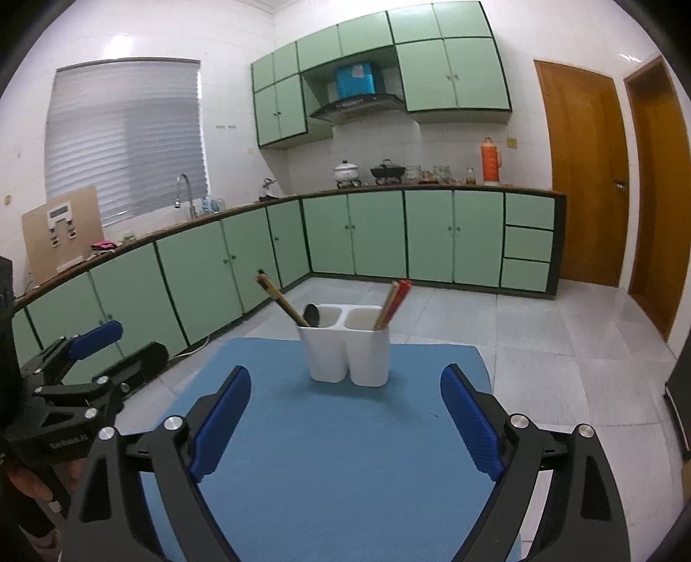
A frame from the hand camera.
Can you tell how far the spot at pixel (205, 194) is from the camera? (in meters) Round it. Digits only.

1.9

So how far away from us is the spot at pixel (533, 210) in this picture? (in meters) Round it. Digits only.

1.4

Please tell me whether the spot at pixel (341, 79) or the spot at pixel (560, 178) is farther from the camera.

spot at pixel (341, 79)

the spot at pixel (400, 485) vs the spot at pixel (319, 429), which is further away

spot at pixel (319, 429)

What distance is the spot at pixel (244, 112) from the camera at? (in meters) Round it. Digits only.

2.0

